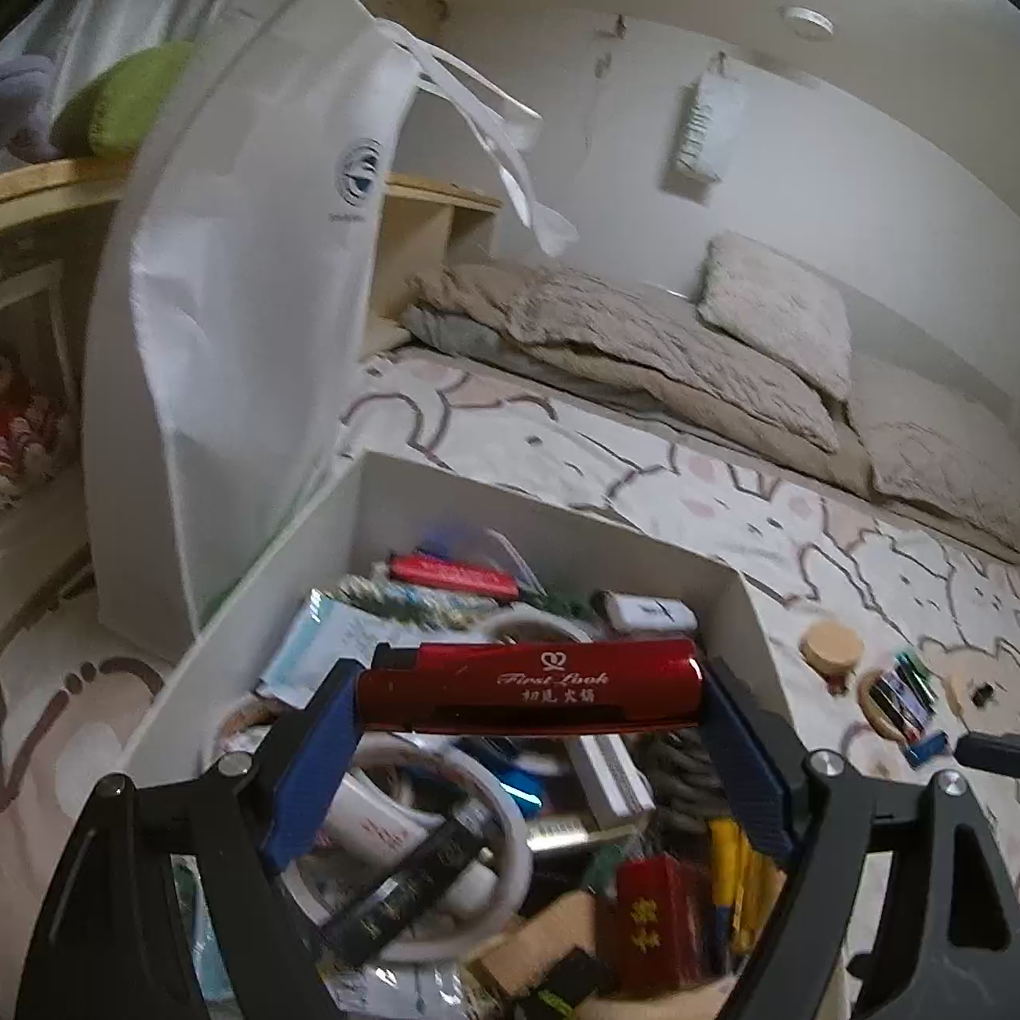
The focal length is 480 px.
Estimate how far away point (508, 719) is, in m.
0.102
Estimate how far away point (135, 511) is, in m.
0.176
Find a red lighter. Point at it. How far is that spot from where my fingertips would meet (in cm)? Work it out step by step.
Where the fingertips would meet: pixel (524, 663), depth ≈ 13.1 cm
Red lighter: pixel (606, 685), depth ≈ 10.3 cm
Ahead = object depth - fingertip depth = 10.3 - 13.1 = -2.8 cm
Right of the fingertips ≈ 1.8 cm
Down from the fingertips ≈ -0.2 cm
Straight-line distance = √(ahead² + right² + down²) = √((-2.8)² + 1.8² + (-0.2)²) = 3.3 cm
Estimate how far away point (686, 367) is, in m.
0.780
